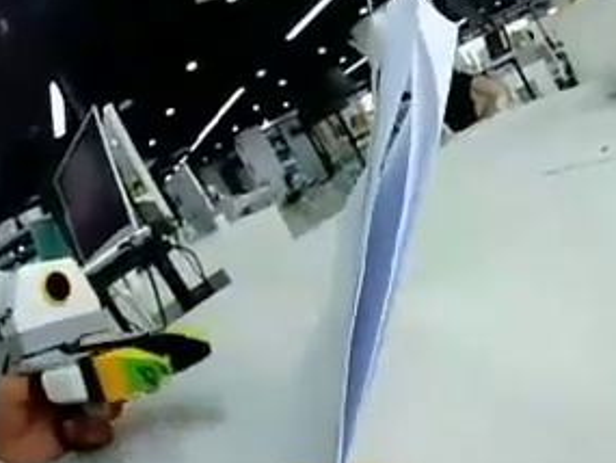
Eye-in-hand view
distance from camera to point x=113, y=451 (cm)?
About 29 cm.
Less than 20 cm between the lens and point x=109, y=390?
No
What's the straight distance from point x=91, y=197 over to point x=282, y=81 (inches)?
It's about 182 in.
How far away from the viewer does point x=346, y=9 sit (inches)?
Around 201 in.
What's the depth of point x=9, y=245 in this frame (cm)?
425 cm or so.
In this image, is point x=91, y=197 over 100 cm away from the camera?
No
